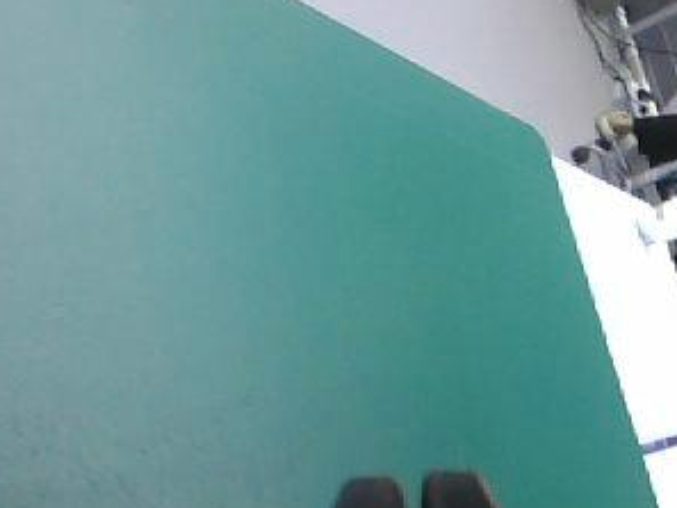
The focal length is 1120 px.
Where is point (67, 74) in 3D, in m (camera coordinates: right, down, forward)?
(-0.119, -0.079, 0.505)

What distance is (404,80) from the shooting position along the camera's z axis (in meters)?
0.792

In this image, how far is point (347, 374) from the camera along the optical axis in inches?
23.42

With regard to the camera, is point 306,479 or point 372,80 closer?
point 306,479

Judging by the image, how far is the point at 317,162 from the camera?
650mm

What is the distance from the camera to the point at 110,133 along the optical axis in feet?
1.685

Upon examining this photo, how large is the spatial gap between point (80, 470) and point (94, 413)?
0.98 inches

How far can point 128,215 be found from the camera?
0.504 metres

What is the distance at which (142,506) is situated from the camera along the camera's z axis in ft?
1.469

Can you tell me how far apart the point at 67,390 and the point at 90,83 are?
0.150 m

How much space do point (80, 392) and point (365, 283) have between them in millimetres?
234

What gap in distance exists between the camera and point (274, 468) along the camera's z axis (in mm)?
519

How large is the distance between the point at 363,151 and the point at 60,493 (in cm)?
34.1

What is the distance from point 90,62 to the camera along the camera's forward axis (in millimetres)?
520

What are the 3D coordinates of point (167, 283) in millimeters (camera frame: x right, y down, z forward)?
(-76, 13, 508)

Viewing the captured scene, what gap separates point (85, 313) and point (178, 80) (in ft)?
0.517

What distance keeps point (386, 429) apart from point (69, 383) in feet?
0.705

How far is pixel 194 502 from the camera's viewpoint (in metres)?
0.471

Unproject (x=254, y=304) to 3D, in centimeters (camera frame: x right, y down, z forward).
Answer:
(-4.1, 2.5, 55.3)

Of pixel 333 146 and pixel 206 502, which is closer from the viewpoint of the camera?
pixel 206 502

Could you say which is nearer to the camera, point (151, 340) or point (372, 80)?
point (151, 340)
